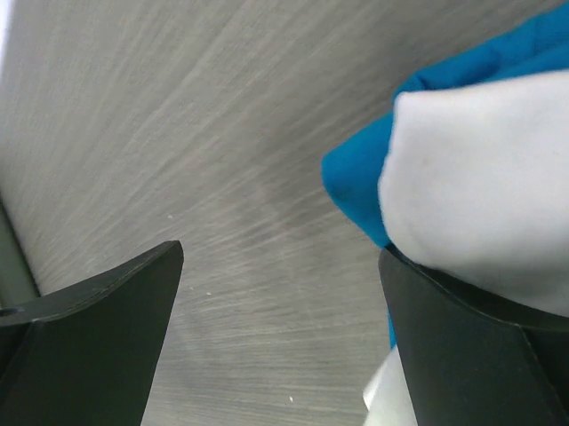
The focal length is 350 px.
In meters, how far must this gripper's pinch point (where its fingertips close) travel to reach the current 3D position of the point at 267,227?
0.05

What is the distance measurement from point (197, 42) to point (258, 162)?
77 mm

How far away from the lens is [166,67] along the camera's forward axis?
21.5 centimetres

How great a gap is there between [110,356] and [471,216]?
10.6cm

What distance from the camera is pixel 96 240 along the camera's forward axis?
0.37 metres

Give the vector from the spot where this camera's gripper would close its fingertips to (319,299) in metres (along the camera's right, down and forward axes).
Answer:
(0.021, 0.029, 0.037)

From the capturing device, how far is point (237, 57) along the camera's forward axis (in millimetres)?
177

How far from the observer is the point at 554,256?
88 mm

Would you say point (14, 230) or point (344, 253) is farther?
point (14, 230)

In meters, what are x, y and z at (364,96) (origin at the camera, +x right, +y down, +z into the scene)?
(0.032, -0.047, 0.141)

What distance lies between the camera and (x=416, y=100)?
0.336 ft

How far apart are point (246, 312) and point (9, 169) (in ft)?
1.62

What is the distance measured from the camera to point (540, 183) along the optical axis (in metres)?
0.09

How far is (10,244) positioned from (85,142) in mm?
409

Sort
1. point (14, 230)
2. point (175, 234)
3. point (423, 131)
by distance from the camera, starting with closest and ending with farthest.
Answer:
1. point (423, 131)
2. point (175, 234)
3. point (14, 230)

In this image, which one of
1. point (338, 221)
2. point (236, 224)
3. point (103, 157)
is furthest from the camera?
point (103, 157)

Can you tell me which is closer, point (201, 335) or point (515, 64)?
point (515, 64)

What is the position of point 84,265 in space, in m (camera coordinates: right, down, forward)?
(-0.239, 0.063, 0.411)

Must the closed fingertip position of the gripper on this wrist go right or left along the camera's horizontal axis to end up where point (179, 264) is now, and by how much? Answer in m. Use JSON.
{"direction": "left", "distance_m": 0.043}

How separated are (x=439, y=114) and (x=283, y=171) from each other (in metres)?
0.09

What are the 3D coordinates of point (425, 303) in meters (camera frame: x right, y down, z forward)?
(0.041, 0.027, 0.103)

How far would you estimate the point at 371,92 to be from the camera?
139 millimetres

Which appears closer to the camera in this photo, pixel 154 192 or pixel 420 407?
pixel 420 407

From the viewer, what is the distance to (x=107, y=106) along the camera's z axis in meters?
0.28

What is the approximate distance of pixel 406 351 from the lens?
4.65 inches

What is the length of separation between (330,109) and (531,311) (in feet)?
0.35

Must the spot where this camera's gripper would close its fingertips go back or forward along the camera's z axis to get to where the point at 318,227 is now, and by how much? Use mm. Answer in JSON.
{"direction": "forward", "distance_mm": 25}
